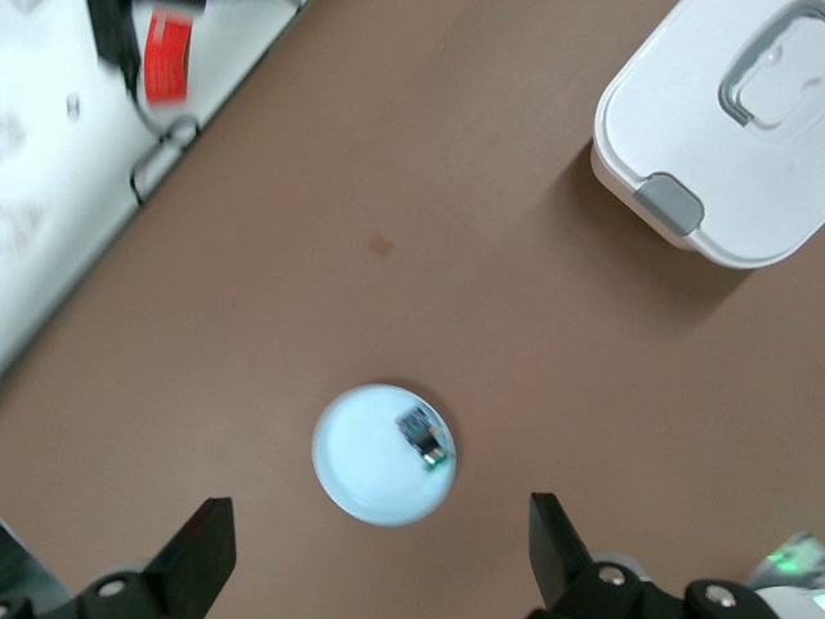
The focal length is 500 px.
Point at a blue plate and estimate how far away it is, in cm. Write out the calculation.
Position in the image: (362, 471)
Endpoints: (331, 403), (435, 507)
Apparent size = sqrt((435 - 331)^2 + (507 - 403)^2) = 147 px
Real size: about 19.2 cm
Depth = focal length * real size / apparent size = 500 * 19.2 / 147 = 65.3 cm
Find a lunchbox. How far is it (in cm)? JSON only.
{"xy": [722, 143], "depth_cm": 46.2}
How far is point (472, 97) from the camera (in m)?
0.637
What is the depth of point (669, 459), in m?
0.635
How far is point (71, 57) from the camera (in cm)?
49.1
